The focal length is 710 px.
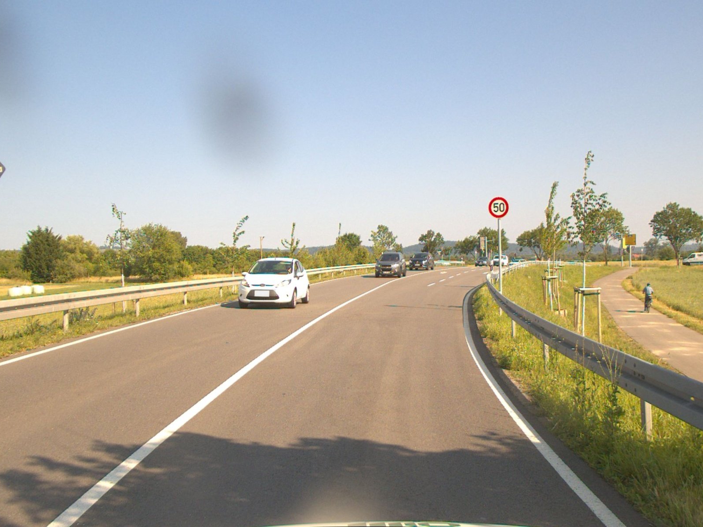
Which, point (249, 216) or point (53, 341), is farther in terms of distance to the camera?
point (249, 216)

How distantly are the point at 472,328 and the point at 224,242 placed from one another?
2596 centimetres

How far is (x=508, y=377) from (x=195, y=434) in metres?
4.73

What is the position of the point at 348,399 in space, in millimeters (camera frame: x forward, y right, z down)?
(7727, -35, 1412)

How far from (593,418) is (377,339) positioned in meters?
7.21

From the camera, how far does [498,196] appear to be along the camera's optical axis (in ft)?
66.3

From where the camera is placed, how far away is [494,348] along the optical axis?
39.8ft

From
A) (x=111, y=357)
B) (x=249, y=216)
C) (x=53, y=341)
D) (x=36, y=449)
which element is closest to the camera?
(x=36, y=449)

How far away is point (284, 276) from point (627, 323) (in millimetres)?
19020

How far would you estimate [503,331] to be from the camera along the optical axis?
14.1 metres

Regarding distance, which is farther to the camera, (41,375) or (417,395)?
(41,375)

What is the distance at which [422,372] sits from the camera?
947 centimetres

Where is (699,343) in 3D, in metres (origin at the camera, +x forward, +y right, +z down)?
(25.37, 12.56, 2.76)

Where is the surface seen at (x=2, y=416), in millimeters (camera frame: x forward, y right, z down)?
(6793, -3299, 1382)

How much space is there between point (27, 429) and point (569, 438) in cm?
475

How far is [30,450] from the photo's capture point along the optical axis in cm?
559

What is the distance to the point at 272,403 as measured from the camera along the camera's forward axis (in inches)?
293

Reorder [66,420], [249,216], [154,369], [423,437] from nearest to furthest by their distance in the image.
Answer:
[423,437]
[66,420]
[154,369]
[249,216]

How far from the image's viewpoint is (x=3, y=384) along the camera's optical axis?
8386 millimetres

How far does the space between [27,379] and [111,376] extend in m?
0.95

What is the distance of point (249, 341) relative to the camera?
502 inches

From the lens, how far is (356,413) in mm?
7064

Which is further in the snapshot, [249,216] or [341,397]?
[249,216]
